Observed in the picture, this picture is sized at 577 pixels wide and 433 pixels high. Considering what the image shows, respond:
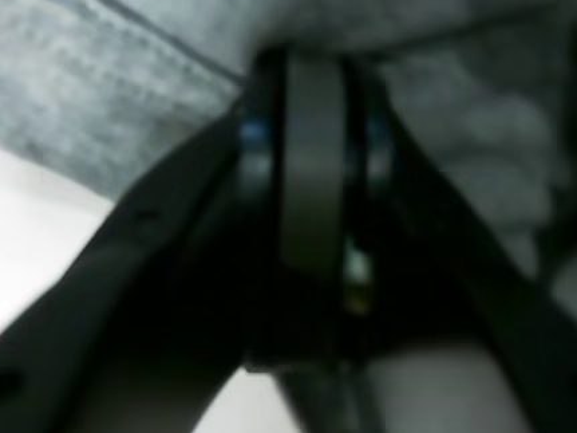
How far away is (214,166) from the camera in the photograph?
0.096m

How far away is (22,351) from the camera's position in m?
0.069

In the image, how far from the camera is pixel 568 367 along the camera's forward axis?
66mm

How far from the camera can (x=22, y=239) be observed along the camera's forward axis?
128 millimetres

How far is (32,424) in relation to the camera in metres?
0.061

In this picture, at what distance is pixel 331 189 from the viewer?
0.094m
